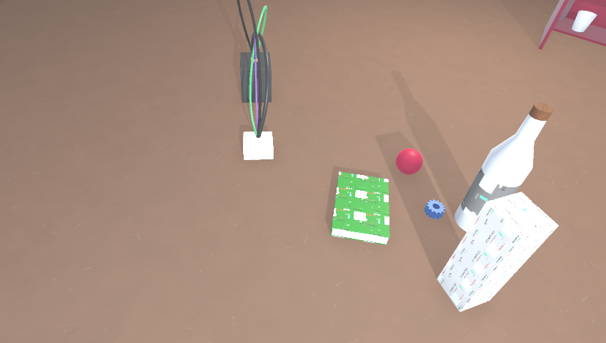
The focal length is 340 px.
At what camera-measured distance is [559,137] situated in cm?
103.4

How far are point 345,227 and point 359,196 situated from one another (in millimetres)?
99

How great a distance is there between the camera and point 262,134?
2.894ft

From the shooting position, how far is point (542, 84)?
50.46 inches

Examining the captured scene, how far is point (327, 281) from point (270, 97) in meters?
0.63

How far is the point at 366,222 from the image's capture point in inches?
28.21

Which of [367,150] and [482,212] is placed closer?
[482,212]

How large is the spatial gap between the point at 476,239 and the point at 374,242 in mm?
216

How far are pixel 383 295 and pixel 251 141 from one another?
474 millimetres

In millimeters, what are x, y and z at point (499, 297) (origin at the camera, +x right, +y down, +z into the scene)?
(369, 236, 638)

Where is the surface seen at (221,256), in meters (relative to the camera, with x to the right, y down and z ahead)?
(-0.159, 0.166, 0.668)

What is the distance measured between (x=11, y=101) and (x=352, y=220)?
1.05 meters

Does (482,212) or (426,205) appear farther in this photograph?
(426,205)

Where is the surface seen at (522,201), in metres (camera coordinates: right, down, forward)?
(0.328, 0.044, 0.508)

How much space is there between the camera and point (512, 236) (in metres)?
0.47

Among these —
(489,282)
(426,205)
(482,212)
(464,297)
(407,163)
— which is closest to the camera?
(482,212)

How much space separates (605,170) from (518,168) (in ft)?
1.78

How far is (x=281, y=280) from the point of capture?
0.64 m

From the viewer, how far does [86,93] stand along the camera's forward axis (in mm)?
1056

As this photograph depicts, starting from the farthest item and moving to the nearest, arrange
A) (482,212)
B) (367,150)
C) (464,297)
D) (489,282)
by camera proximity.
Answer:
1. (367,150)
2. (464,297)
3. (489,282)
4. (482,212)

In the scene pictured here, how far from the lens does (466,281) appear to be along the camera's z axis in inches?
22.83

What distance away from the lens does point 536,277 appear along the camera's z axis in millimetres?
674
